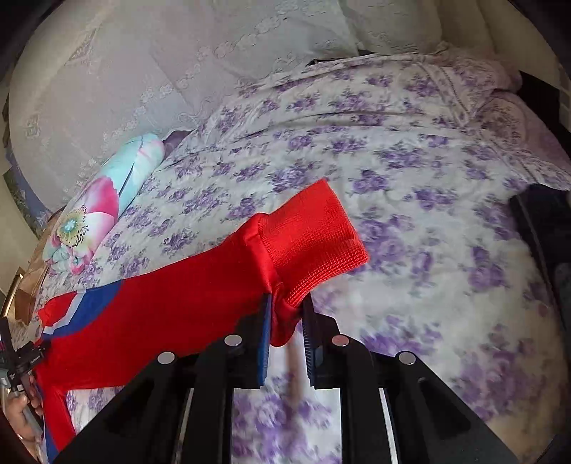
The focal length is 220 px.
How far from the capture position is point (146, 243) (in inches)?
11.78

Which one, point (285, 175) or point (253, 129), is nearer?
point (285, 175)

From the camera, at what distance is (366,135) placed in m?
0.293

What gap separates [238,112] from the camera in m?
0.406

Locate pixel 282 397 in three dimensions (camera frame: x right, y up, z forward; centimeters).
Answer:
(-0.3, -10.2, 11.8)

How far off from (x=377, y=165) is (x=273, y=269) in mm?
201

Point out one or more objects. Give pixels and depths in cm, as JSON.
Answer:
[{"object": "ribbed cuff", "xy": [314, 235], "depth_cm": 13.1}]

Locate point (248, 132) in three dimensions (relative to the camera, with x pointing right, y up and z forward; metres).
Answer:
(-0.074, 0.219, 0.390)

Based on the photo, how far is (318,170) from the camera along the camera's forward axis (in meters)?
0.277

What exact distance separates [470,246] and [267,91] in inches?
17.44

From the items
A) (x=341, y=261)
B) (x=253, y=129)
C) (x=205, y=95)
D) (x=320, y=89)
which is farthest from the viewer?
(x=205, y=95)

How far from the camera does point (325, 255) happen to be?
0.402 ft

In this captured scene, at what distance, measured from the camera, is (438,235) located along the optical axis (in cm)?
16.0

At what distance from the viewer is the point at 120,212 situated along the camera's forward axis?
1.329 feet

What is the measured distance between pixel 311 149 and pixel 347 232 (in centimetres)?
23.0

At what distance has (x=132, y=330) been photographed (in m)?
0.174

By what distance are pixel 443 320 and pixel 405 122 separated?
0.325 metres

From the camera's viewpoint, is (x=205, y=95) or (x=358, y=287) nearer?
(x=358, y=287)
